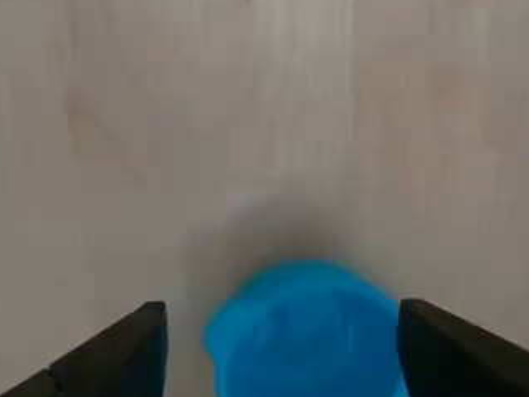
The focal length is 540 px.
Along the gripper's own up/down axis, how far is the light blue cup near 301,333 from the gripper's pointing line, in mm? Roughly is fine. Down: 51 mm
How far does the hand have to reach forward to get level with the light blue cup near 301,333, in mm? Roughly is fine. 79 mm
how far left or right do the fingers have to go to be in line with the light blue cup near 301,333
(Unit: mm) Roughly is fine. Right: 17 mm
